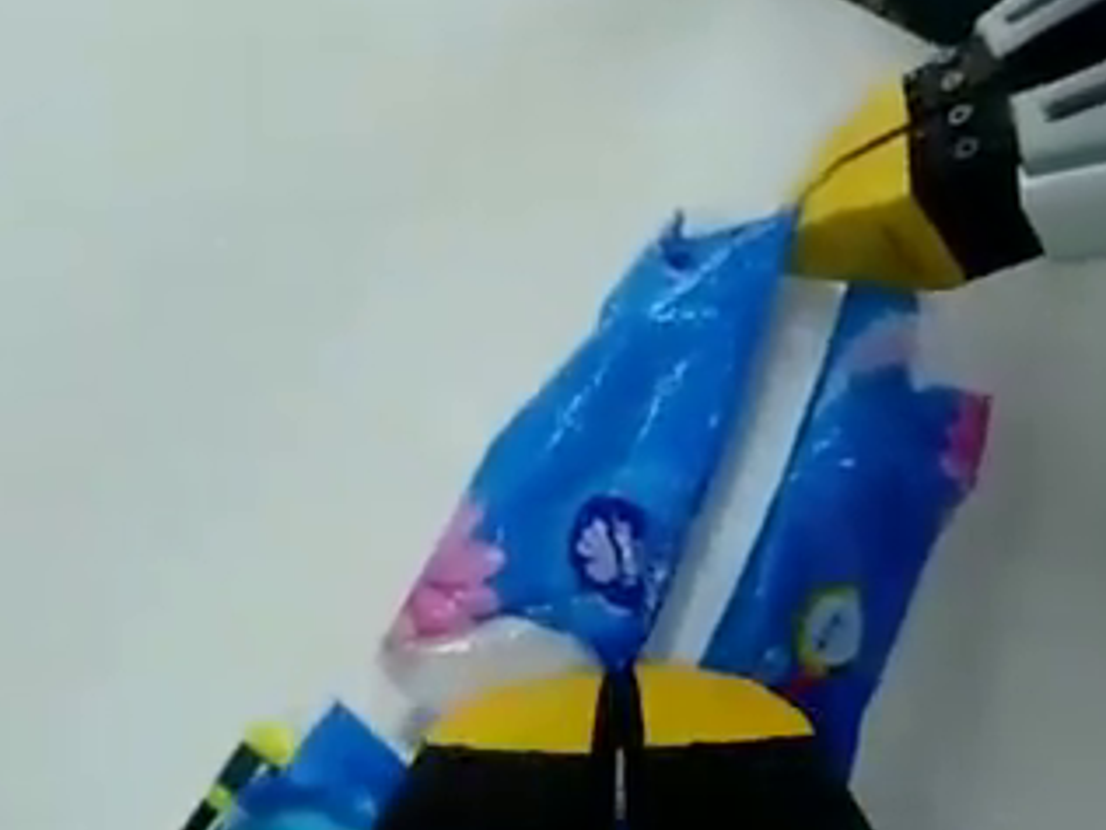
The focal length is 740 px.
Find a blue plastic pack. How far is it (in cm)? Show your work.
Location: (568, 534)
Opposite edges: (518, 412), (697, 509)
Apparent size = √((697 - 518)² + (509 - 412)²) = 204 px
Actual size ≈ 3.7 cm
Depth = focal length × actual size / apparent size = 740 × 3.7 / 204 = 13.4 cm
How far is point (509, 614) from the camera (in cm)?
11.8
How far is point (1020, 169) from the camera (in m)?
0.109
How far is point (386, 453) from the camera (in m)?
0.194
